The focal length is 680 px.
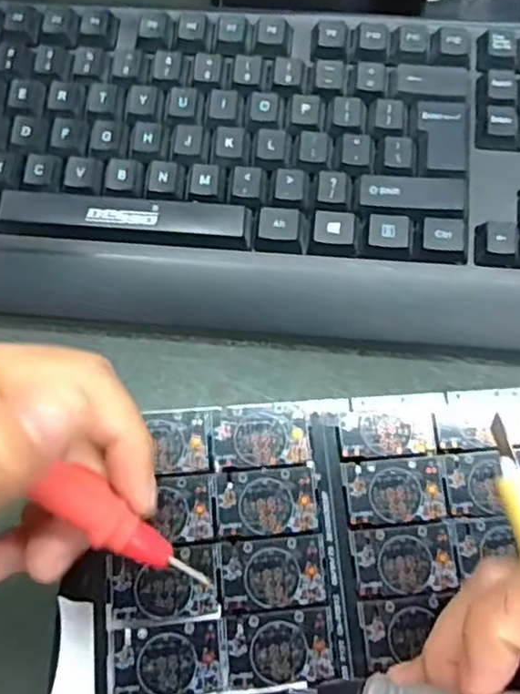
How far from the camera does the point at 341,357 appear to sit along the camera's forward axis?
0.312 m

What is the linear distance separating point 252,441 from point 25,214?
0.508 ft

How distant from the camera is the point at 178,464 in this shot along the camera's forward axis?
242 millimetres

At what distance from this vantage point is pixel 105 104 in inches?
12.73

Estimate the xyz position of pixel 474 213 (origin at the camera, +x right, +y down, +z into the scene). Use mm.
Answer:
(98, -61, 307)

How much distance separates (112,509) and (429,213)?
191mm

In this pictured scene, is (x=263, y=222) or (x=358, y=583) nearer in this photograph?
(x=358, y=583)

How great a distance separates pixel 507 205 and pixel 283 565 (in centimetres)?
18.9

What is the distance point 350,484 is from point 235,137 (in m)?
0.169

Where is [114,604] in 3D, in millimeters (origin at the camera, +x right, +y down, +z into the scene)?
(-49, 86, 226)

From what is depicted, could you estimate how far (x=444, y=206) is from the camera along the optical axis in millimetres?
299

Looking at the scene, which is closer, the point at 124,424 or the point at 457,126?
the point at 124,424

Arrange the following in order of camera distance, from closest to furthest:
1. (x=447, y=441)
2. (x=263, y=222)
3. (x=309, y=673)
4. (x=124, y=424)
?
(x=124, y=424) < (x=309, y=673) < (x=447, y=441) < (x=263, y=222)

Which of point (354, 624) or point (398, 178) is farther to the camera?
point (398, 178)

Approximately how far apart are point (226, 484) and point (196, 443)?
19 millimetres

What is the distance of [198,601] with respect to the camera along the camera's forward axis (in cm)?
22.9

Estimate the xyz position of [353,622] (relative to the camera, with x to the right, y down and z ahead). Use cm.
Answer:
(3.2, 9.4, 23.0)

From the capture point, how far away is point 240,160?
0.312 metres

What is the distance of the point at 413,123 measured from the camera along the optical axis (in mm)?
311

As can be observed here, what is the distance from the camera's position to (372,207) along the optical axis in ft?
0.993

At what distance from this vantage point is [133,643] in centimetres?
22.3

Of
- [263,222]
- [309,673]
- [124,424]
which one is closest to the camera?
[124,424]

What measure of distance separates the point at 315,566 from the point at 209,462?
5.2cm
